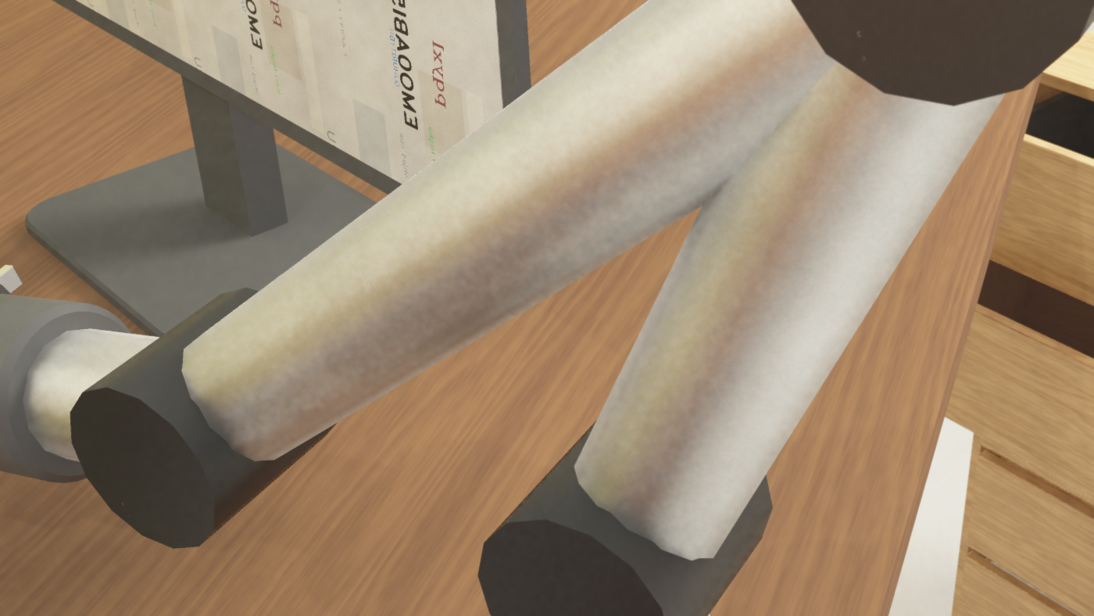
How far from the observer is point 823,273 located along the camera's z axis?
1.135ft

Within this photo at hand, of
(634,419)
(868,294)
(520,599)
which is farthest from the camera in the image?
(520,599)

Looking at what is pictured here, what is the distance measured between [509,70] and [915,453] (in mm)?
265

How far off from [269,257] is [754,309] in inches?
21.84

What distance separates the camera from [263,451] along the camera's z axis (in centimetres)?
49.1

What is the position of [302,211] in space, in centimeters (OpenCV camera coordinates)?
(-14.7, -5.8, 91.7)

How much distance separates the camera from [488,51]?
61.0cm

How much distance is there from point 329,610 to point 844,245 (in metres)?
0.362

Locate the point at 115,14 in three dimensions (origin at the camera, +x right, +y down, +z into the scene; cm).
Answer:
(-25.6, -17.4, 90.1)

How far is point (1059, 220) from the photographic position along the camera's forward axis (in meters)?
1.288

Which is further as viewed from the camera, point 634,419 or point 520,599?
point 520,599

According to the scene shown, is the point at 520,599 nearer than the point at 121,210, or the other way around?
the point at 520,599

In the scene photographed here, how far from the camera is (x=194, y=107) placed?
88.7 cm

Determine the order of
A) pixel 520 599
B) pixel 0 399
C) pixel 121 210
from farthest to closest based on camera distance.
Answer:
pixel 121 210, pixel 0 399, pixel 520 599

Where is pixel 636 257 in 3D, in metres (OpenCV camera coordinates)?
(0.051, -0.029, 0.870)

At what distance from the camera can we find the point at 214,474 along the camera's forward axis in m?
0.483

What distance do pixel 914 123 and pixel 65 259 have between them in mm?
673

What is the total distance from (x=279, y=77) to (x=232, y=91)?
61 mm

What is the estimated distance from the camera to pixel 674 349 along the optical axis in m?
0.379

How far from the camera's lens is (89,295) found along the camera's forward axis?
86.5 centimetres

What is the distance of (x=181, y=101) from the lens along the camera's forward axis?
3.583 ft
